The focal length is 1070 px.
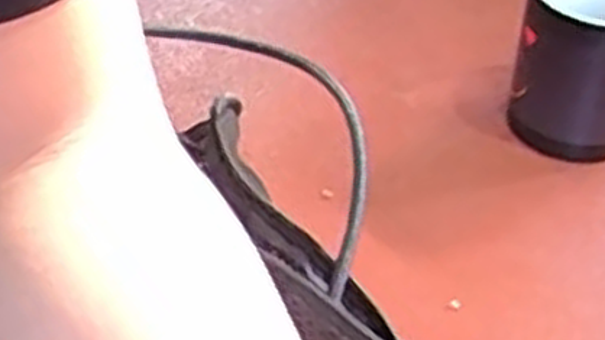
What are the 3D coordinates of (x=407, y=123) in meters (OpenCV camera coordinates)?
(0.064, -0.028, 0.653)

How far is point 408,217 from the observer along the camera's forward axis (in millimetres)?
578

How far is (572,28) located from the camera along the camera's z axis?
23.35 inches

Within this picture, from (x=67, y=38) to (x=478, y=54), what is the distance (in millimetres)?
482

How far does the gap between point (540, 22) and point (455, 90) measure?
0.319 ft

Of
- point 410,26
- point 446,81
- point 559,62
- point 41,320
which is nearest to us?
point 41,320

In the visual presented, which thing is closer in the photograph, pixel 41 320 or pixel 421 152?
pixel 41 320

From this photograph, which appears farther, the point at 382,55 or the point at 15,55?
the point at 382,55

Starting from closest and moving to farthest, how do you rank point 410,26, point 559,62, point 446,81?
1. point 559,62
2. point 446,81
3. point 410,26

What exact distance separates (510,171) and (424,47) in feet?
0.46

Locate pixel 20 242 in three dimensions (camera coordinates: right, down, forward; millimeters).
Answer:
(-68, 17, 259)

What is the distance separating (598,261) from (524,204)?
53 mm

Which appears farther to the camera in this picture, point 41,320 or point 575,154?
point 575,154

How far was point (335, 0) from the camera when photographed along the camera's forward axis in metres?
0.78

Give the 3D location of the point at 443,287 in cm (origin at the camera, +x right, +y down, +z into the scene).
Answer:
(7.1, 5.9, 54.3)

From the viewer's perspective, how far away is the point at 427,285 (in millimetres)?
544

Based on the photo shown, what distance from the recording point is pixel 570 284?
0.55m

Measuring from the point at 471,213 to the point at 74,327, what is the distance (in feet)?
1.23

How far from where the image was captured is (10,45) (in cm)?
26.3

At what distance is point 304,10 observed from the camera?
0.76 metres

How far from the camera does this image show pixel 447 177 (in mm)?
611

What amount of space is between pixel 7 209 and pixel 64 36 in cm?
4.6

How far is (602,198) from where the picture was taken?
608 mm
